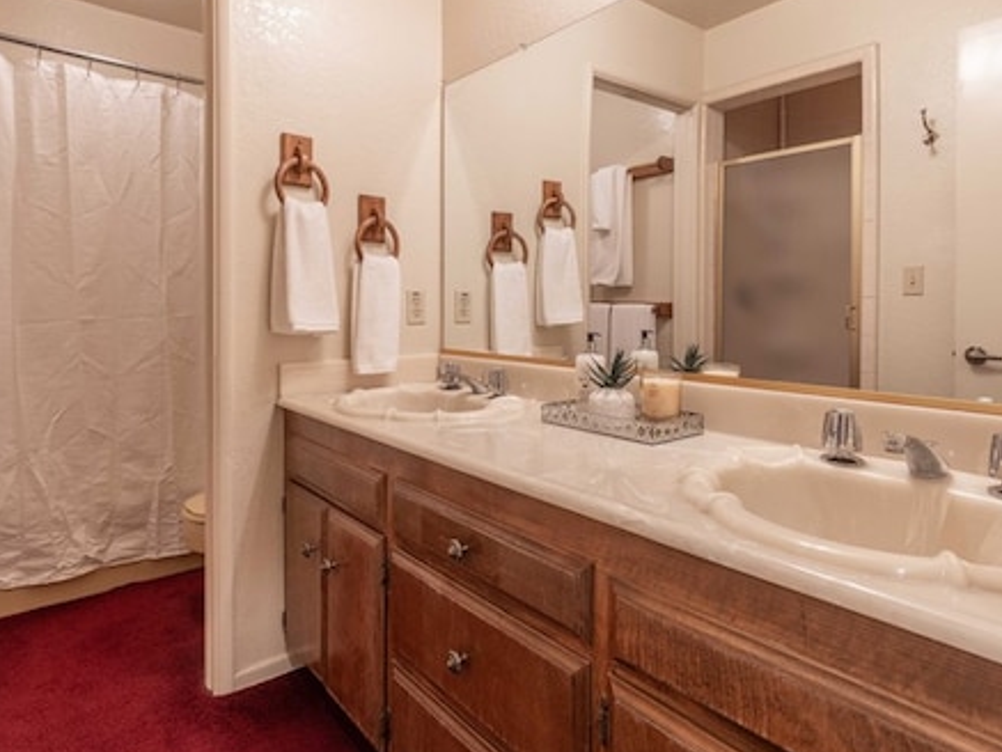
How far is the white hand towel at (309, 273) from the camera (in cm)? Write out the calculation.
Edge pixels: (303, 196), (303, 335)
Actual size ≈ 37.7 cm
Size in pixels = 335 − 196 = 139 px
Focal length ≈ 620 px
Depth = focal length × actual size / size in pixels = 620 × 37.7 / 139 = 168.2 cm
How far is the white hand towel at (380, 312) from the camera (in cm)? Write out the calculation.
Edge pixels: (376, 251), (376, 375)
Actual size ≈ 36.5 cm
Size in pixels = 375 − 251 = 124 px
Depth = focal length × actual size / size in pixels = 620 × 36.5 / 124 = 182.5 cm
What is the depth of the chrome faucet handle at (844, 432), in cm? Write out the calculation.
Edge pixels: (842, 407), (842, 464)
Actual size ≈ 9.2 cm
Size in pixels = 464 − 407 = 57 px
Depth = focal length × actual size / size in pixels = 620 × 9.2 / 57 = 100.1 cm
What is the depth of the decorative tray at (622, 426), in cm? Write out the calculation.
Edge pixels: (540, 415), (703, 431)
Actual size ≈ 33.1 cm
Size in pixels = √((703 − 540)² + (431 − 415)²) = 164 px
Depth = focal length × actual size / size in pixels = 620 × 33.1 / 164 = 125.1 cm
